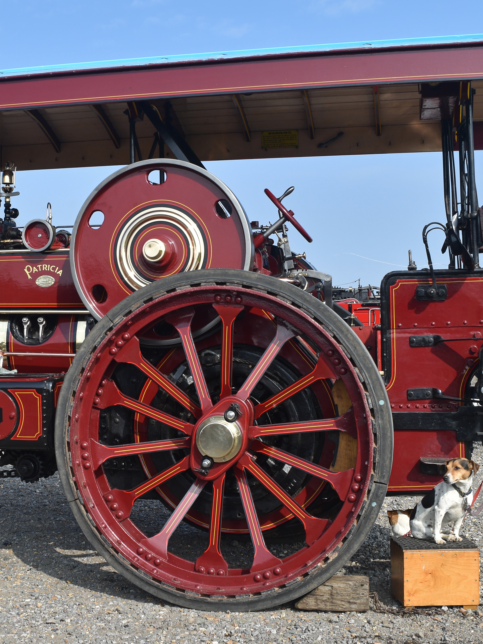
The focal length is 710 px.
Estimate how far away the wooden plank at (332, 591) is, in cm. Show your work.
Opposite edges: (294, 604), (369, 605)
Actual span ~ 33.4 cm
Apparent span = sqrt((369 - 294)**2 + (605 - 604)**2) = 75 px
Depth = focal length * actual span / apparent span = 710 * 33.4 / 75 = 316.2 cm
